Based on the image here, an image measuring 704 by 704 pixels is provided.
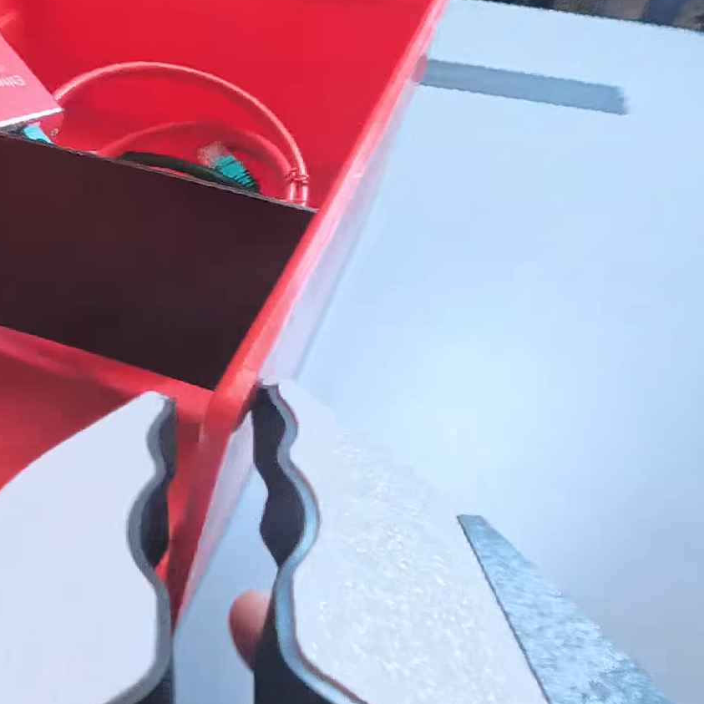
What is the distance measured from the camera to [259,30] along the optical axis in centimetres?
31.8

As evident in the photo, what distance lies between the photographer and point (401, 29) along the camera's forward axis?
310 mm

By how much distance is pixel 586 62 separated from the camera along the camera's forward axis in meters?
0.55

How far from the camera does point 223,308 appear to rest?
7.57 inches

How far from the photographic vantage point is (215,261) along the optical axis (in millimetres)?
184

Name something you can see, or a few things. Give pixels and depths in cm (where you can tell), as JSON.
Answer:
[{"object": "black divider", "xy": [28, 230], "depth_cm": 19.0}, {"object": "green plug", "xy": [228, 169]}, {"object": "red bin", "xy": [376, 160]}, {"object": "coiled red cord", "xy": [230, 90]}]
